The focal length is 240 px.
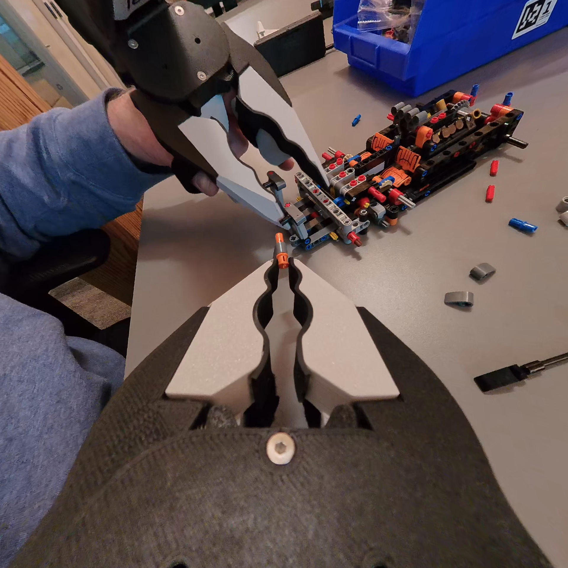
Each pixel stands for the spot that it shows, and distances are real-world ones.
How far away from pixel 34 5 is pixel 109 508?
5.167m

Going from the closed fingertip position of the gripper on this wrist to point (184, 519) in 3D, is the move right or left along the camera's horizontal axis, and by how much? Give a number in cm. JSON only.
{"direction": "left", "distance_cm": 1.7}

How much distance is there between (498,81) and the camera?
0.267 m

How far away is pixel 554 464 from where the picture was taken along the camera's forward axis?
0.364 ft

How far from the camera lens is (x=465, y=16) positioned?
24.0cm

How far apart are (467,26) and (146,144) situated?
1.139 feet

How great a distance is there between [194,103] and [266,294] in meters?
0.153

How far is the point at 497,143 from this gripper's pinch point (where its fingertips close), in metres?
0.227

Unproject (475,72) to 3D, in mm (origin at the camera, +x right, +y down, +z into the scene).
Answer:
(232, -255, 288)

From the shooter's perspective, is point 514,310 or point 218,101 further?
point 218,101

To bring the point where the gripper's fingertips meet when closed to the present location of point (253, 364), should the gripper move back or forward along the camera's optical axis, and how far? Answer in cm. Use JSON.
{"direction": "back", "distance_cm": 8.1}

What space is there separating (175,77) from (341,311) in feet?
0.612

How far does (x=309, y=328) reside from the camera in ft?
0.277

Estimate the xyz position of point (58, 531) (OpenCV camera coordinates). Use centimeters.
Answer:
(-4.0, 4.3, 4.2)

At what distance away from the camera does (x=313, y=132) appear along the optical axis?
326 mm

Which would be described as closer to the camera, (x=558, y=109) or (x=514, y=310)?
(x=514, y=310)

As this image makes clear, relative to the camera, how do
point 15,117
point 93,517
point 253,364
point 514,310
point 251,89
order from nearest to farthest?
point 93,517
point 253,364
point 514,310
point 251,89
point 15,117

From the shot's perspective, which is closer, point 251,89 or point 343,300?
point 343,300

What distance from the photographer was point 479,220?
186mm

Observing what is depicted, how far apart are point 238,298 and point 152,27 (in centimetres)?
19.3

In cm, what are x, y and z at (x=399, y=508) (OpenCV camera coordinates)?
(2.0, 3.9, 4.2)

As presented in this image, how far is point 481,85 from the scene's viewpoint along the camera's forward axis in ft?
0.895

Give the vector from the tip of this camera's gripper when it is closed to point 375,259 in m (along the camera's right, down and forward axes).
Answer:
(0.075, -0.006, 0.043)

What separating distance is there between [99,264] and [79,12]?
55.24 inches

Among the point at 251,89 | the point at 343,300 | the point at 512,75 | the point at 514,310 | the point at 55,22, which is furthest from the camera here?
the point at 55,22

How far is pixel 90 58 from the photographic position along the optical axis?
10.693 feet

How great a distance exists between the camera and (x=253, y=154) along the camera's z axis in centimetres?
34.3
